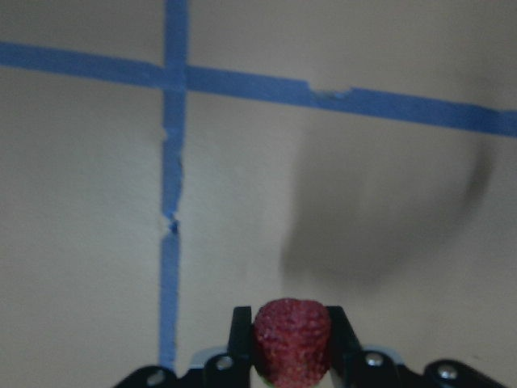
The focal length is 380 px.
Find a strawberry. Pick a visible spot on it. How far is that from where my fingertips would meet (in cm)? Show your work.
Where the fingertips would meet: at (288, 330), depth ≈ 16.0 cm
Strawberry: at (292, 327), depth ≈ 13.2 cm
Forward = object depth - fingertip depth = 13.2 - 16.0 = -2.8 cm
Right of the fingertips ≈ -0.1 cm
Down from the fingertips ≈ -1.1 cm
Straight-line distance = √(forward² + right² + down²) = √((-2.8)² + (-0.1)² + (-1.1)²) = 3.0 cm
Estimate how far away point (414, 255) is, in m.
0.16
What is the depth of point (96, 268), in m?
0.20
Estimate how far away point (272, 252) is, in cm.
17.4
